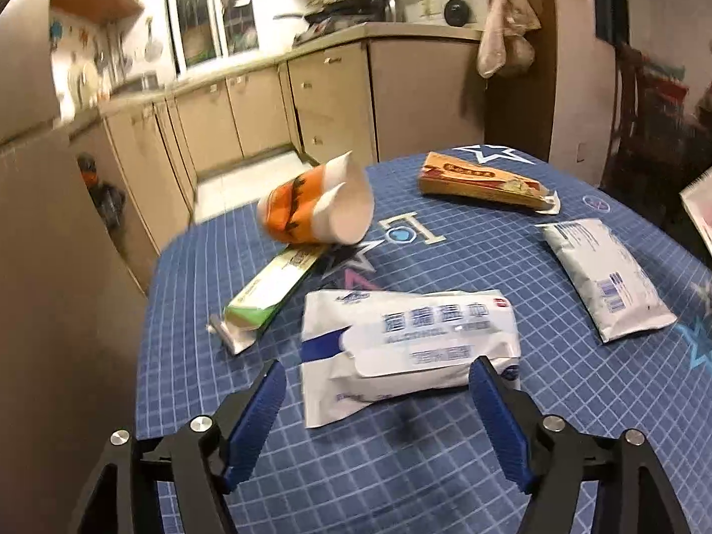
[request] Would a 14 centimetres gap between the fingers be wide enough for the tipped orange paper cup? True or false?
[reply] True.
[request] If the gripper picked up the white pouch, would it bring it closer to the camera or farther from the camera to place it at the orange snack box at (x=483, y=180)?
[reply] Farther.
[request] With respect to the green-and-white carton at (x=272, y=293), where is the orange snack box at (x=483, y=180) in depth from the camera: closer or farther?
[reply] Farther.
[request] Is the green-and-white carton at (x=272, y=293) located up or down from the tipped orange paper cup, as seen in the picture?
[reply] Down.
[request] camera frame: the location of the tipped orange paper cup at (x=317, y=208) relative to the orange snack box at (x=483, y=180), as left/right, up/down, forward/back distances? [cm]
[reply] Left 16.4 centimetres; down 5.6 centimetres; back 9.3 centimetres.
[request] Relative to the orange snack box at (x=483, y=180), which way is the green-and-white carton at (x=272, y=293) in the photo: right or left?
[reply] Left.
